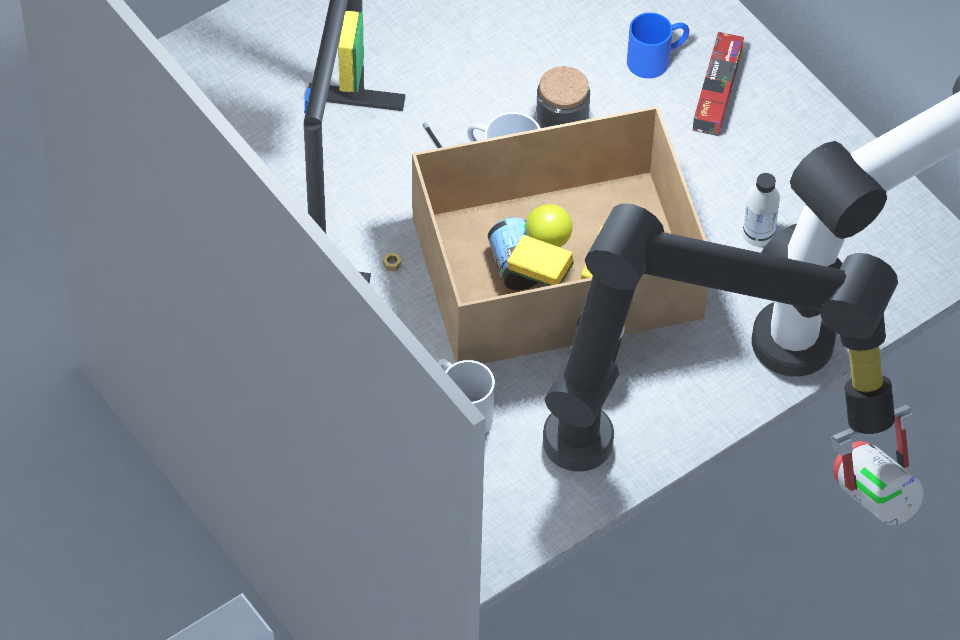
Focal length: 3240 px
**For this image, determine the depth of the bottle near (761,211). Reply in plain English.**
Roughly 5.10 metres from the viewpoint.

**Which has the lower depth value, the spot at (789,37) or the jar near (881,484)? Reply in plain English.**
the jar near (881,484)

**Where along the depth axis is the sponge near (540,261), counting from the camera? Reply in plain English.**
I'd say 5.02 metres.

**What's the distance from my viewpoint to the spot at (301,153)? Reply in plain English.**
Looks like 5.27 metres.

